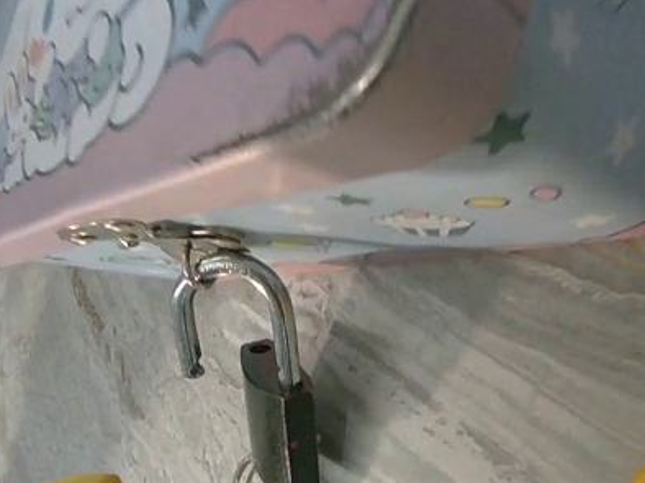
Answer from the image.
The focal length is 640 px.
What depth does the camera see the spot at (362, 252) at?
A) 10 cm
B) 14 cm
B) 14 cm
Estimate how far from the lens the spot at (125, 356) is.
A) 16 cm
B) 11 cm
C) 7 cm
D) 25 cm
D) 25 cm
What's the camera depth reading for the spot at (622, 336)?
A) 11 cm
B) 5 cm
A) 11 cm
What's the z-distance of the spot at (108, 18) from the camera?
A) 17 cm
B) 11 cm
B) 11 cm
